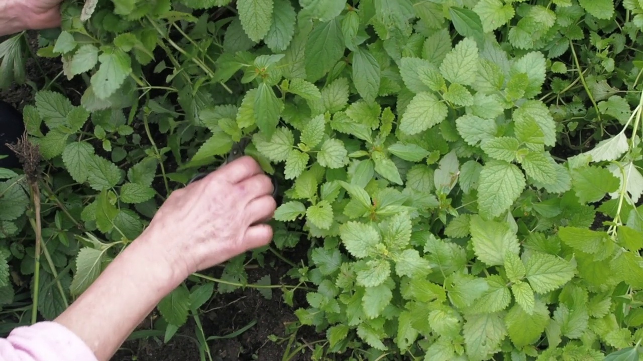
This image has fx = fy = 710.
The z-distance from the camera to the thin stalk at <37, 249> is 0.650 meters.
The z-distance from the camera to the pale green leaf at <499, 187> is 0.551 meters.
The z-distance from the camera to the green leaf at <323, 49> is 0.557 meters.
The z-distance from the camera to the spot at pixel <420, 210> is 0.591 meters.
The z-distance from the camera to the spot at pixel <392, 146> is 0.586 meters.
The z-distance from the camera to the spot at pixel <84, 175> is 0.657 meters.
